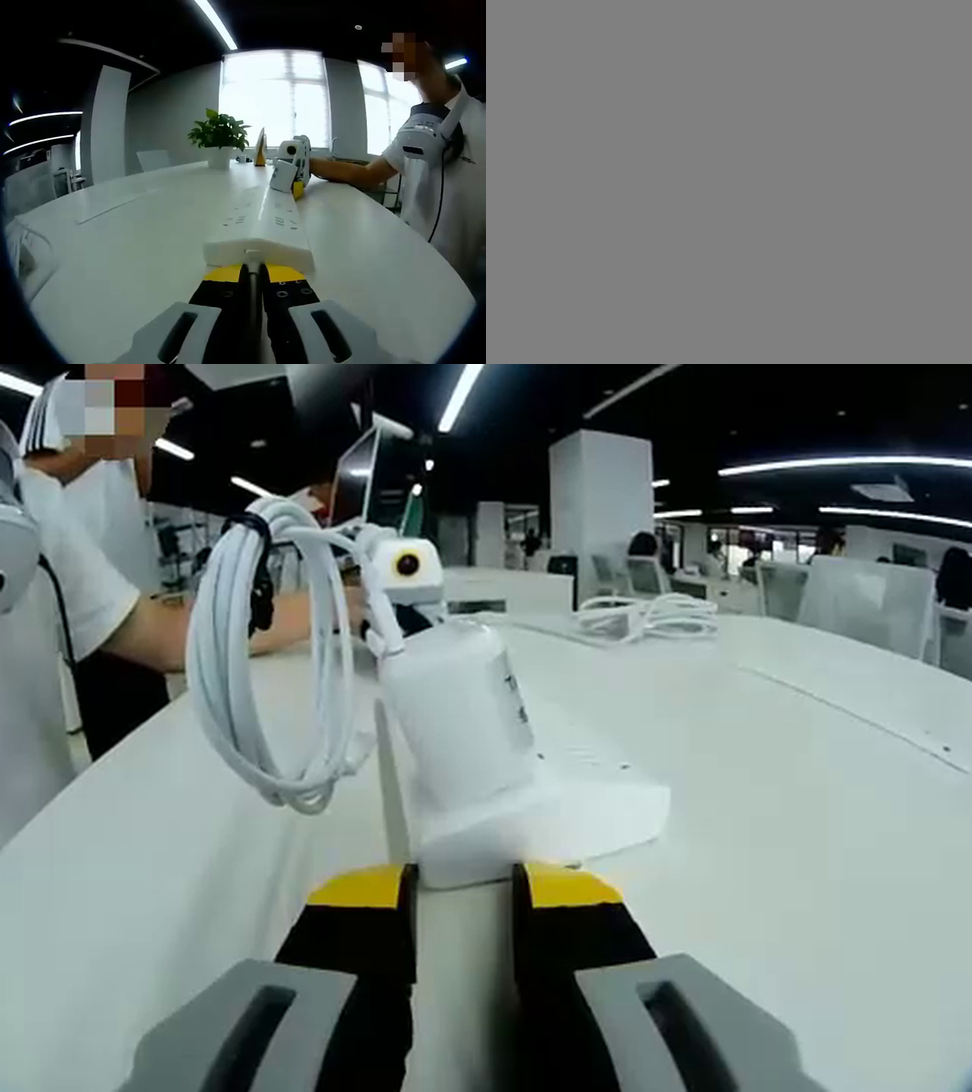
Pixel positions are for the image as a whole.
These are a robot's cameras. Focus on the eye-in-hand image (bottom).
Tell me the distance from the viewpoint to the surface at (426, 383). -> roughly 3.102 meters
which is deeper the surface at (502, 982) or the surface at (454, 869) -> the surface at (454, 869)
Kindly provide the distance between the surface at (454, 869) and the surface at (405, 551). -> roughly 0.329 meters
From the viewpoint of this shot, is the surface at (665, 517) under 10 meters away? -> yes
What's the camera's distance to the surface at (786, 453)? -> roughly 3.180 meters
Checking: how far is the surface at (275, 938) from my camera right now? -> roughly 0.109 meters
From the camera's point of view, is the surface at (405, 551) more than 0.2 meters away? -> yes
